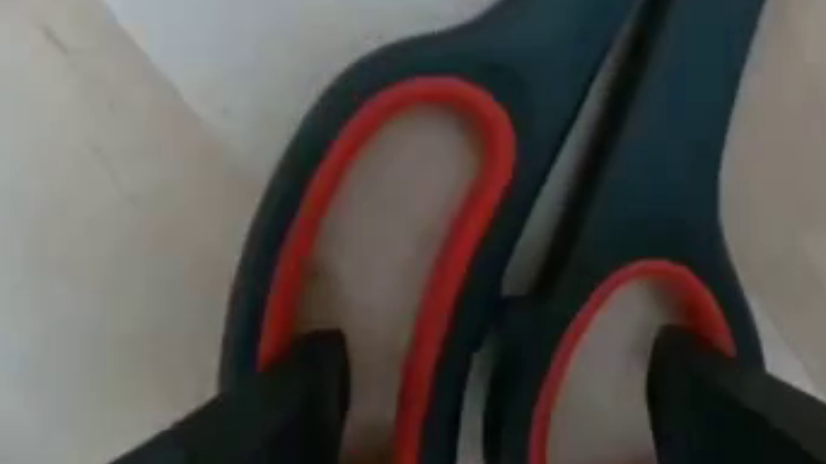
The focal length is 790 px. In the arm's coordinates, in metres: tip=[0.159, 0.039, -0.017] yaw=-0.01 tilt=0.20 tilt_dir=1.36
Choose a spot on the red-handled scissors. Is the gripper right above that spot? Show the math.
Red-handled scissors: at (489, 349)
Spot straight below the gripper: (498, 365)
Gap right in the picture ≈ -0.002 m
Gap up in the picture ≈ 0.004 m
Picture right, in the arm's axes = (cos(yaw), sin(yaw)) = (cos(-0.01), sin(-0.01)) = (1.000, -0.010)
Picture up, in the arm's axes = (-sin(yaw), cos(yaw)) = (0.010, 1.000)
Move = gap right × picture right + gap up × picture up = -0.002 × (1.000, -0.010) + 0.004 × (0.010, 1.000) = (-0.002, 0.004) m
New position = tip + move = (0.159, 0.039) + (-0.002, 0.004) = (0.157, 0.043) m
Length of the move = √((-0.002)² + 0.004²) = 0.004 m
Lined up (within 0.02 m)? 0.004 < 0.02, so yes
